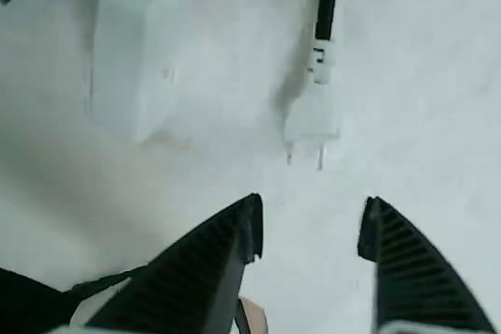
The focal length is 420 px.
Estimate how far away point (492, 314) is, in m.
0.225
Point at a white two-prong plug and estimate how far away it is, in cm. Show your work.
Position in the image: (313, 115)
Endpoints: (293, 104), (336, 104)
Apparent span = 336 − 293 = 43 px
True span ≈ 1.7 cm
Distance = focal length × true span / apparent span = 420 × 1.7 / 43 = 16.6 cm
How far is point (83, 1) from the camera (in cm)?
14.7
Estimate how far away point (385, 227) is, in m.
0.114
